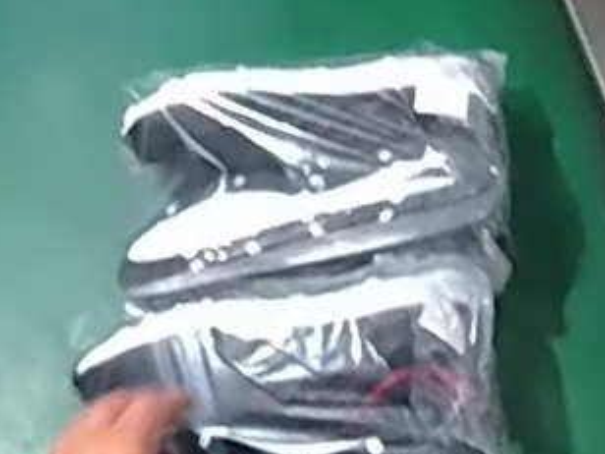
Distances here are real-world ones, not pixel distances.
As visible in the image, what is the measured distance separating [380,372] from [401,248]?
3.84 inches

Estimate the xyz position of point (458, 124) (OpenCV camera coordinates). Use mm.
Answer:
(107, -70, 801)

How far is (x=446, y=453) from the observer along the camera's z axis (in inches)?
26.47

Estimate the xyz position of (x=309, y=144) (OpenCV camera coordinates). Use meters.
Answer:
(0.006, -0.058, 0.844)

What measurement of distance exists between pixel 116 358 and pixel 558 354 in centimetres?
28.9

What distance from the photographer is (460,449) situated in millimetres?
671

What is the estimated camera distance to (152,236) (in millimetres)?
855

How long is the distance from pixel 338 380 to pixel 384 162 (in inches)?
7.15

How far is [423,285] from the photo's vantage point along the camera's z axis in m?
0.748

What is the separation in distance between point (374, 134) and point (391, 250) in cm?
10.2

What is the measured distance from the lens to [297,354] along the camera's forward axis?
28.58 inches

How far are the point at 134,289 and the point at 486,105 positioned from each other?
274 mm

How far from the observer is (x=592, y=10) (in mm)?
964

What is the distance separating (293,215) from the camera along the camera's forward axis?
0.813m

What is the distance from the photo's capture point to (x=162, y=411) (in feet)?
2.132

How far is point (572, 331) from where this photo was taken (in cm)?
78.8

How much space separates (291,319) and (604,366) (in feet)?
0.697

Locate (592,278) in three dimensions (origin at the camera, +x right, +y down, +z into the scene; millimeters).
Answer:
(204, 35, 809)
